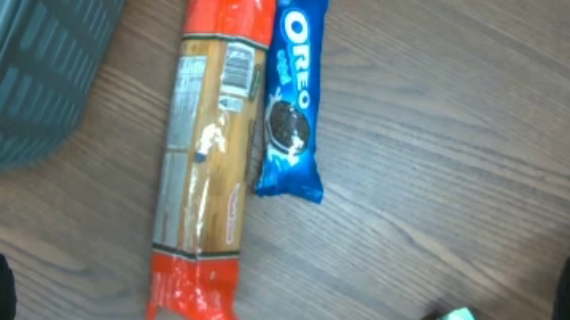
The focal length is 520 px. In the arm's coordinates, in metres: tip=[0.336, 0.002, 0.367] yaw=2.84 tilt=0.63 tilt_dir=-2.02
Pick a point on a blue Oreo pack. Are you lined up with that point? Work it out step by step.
Blue Oreo pack: pixel (295, 53)
Where the gripper would land, going straight down: (230, 210)
Offset right in the image ≈ 0.051 m
Offset up in the image ≈ 0.134 m
Image right, in the arm's axes = (cos(yaw), sin(yaw)) = (cos(2.84), sin(2.84)) = (-0.955, 0.297)
Image up, in the arm's axes = (-sin(yaw), cos(yaw)) = (-0.297, -0.955)
Move = offset right × image right + offset up × image up = 0.051 × (-0.955, 0.297) + 0.134 × (-0.297, -0.955) = (-0.089, -0.113) m
Goal = tip + move = (0.336, 0.002) + (-0.089, -0.113) = (0.247, -0.111) m
Distance to move = √((-0.089)² + (-0.113)²) = 0.144 m
Lined up (within 0.02 m)? 0.144 ≥ 0.02, so no
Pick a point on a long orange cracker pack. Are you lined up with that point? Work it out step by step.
Long orange cracker pack: pixel (231, 15)
Where the gripper would land, going straight down: (230, 210)
Offset right in the image ≈ -0.005 m
Offset up in the image ≈ 0.164 m
Image right, in the arm's axes = (cos(yaw), sin(yaw)) = (cos(2.84), sin(2.84)) = (-0.955, 0.297)
Image up, in the arm's axes = (-sin(yaw), cos(yaw)) = (-0.297, -0.955)
Move = offset right × image right + offset up × image up = -0.005 × (-0.955, 0.297) + 0.164 × (-0.297, -0.955) = (-0.044, -0.158) m
Goal = tip + move = (0.336, 0.002) + (-0.044, -0.158) = (0.292, -0.156) m
Distance to move = √((-0.044)² + (-0.158)²) = 0.164 m
Lined up (within 0.02 m)? 0.164 ≥ 0.02, so no
